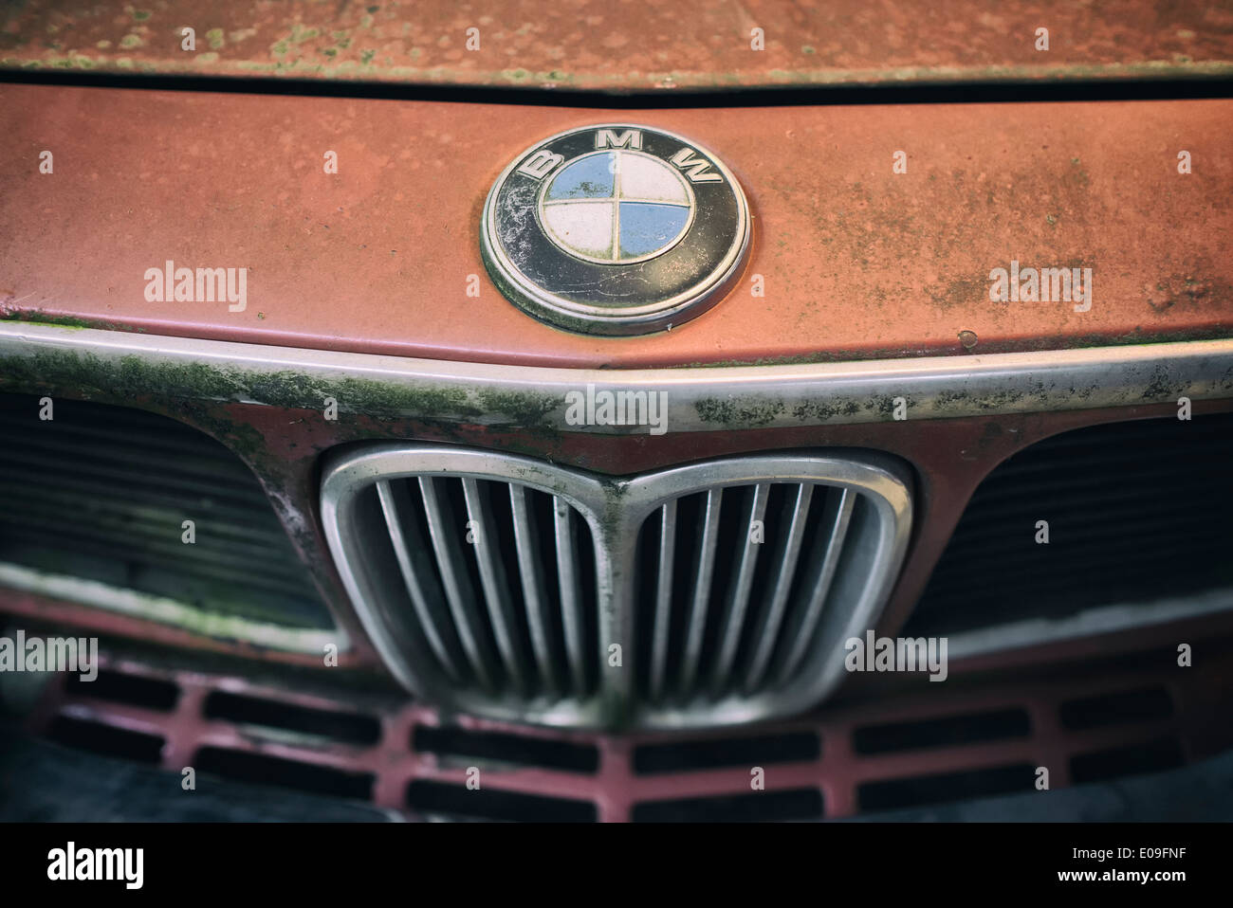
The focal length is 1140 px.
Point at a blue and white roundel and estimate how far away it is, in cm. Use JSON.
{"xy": [616, 208], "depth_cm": 34.4}
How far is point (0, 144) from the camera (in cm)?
38.2
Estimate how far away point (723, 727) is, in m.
0.467
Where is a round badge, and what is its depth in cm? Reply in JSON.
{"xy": [616, 230], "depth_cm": 34.2}
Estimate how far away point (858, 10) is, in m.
0.404
